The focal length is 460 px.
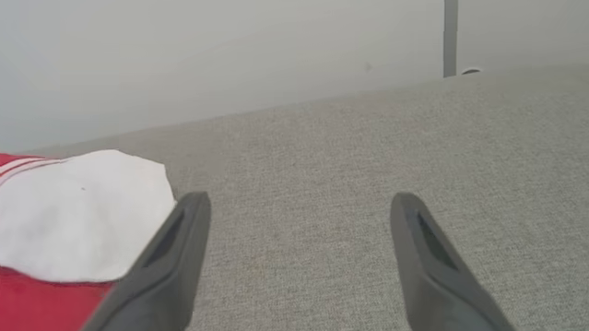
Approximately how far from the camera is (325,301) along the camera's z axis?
0.729 feet

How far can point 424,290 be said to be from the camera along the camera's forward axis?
0.085 m

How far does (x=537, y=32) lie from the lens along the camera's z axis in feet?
1.997

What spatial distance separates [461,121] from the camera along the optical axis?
0.347 meters

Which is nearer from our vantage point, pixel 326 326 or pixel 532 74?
pixel 326 326

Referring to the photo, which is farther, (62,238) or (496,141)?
(496,141)

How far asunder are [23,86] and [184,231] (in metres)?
0.563

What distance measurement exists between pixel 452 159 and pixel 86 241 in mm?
224

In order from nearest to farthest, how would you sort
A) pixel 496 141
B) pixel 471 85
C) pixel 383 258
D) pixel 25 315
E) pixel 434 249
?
pixel 434 249
pixel 25 315
pixel 383 258
pixel 496 141
pixel 471 85

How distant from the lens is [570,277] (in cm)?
21.7

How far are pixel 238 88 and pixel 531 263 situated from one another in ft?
1.411

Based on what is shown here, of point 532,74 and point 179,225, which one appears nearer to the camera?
point 179,225

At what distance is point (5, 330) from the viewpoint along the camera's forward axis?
18.3cm

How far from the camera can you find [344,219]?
0.872ft

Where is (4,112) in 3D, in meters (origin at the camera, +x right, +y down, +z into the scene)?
(-0.369, -0.066, 0.569)

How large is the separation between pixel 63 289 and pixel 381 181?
185 mm

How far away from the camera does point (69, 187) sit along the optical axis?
0.242 meters

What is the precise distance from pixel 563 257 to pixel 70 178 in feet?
0.845

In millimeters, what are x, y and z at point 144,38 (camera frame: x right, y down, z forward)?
(-180, -152, 533)

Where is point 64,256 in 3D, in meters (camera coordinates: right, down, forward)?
(-0.104, 0.041, 0.209)

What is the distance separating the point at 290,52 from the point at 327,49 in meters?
0.047

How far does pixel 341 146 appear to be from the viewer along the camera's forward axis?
1.097 ft

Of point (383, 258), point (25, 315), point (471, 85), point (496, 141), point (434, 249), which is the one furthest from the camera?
point (471, 85)
